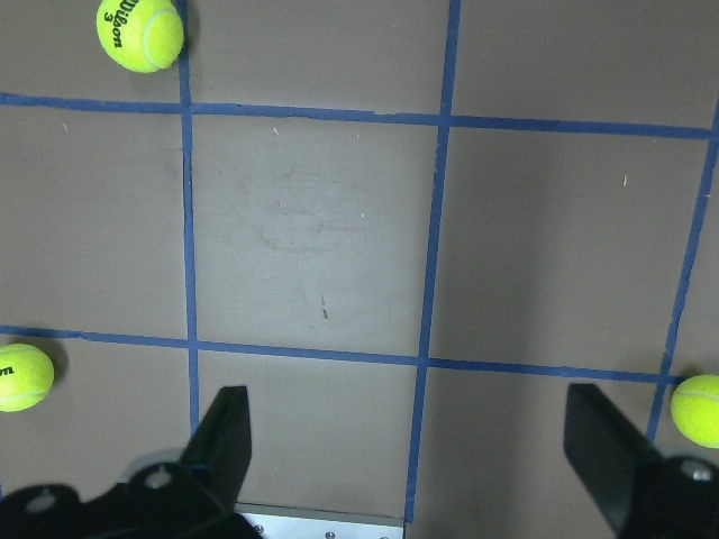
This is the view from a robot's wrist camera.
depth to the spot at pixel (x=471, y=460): 56.0 cm
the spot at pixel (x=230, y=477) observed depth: 12.6 cm
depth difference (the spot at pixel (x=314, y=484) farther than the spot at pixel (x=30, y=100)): 8.9 cm
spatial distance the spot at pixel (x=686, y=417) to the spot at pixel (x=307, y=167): 42.2 cm
